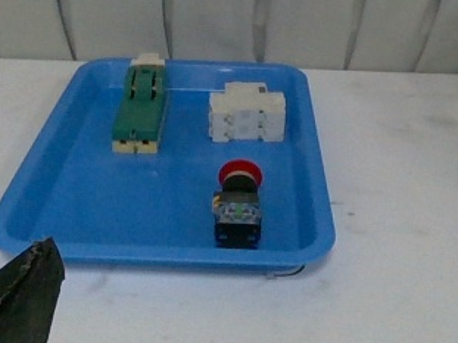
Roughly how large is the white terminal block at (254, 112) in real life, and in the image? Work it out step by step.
Real size ≈ 7.4 cm
Opposite edges: (209, 112), (284, 112)
Apparent size = 284 - 209 = 75 px
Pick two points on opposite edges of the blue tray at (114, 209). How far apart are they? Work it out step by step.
Real size ≈ 26.1 cm
Opposite edges: (27, 157), (322, 169)
Apparent size = √((322 - 27)² + (169 - 157)²) = 295 px
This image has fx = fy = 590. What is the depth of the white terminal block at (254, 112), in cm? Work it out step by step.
Distance from the camera = focal length · real size / apparent size = 590 · 7.4 / 75 = 58.2 cm
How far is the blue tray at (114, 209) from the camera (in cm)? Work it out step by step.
Distance from the camera = focal length · real size / apparent size = 590 · 26.1 / 295 = 52.2 cm
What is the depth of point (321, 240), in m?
0.438
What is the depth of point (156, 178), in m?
0.545
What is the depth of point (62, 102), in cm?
60.8
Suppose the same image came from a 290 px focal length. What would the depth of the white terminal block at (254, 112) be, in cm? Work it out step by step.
Distance from the camera = focal length · real size / apparent size = 290 · 7.4 / 75 = 28.6 cm
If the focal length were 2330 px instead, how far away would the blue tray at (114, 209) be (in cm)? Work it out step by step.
Distance from the camera = focal length · real size / apparent size = 2330 · 26.1 / 295 = 206.1 cm
